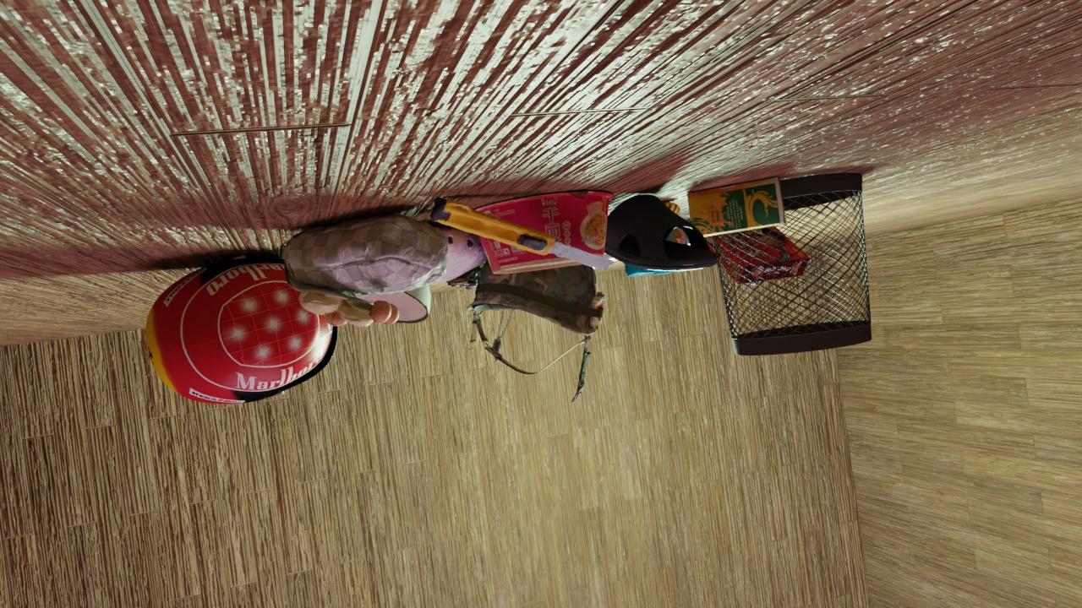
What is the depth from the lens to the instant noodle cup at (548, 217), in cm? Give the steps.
Edge pixels: (480, 240), (607, 223)
Real size across the view ≈ 15.4 cm
Size in pixels = √((607 − 480)² + (240 − 223)²) = 128 px
Focal length ≈ 780 px
Distance = focal length × real size / size in pixels = 780 × 15.4 / 128 = 93.8 cm
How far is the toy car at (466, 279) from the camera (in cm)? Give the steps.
Edge pixels: (447, 284), (483, 267)
Real size across the view ≈ 6.3 cm
Size in pixels = √((483 − 447)² + (284 − 267)²) = 40 px
Distance = focal length × real size / size in pixels = 780 × 6.3 / 40 = 122.8 cm
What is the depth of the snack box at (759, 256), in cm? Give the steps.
Edge pixels: (719, 262), (801, 249)
Real size across the view ≈ 14.0 cm
Size in pixels = √((801 − 719)² + (262 − 249)²) = 83 px
Distance = focal length × real size / size in pixels = 780 × 14.0 / 83 = 131.6 cm
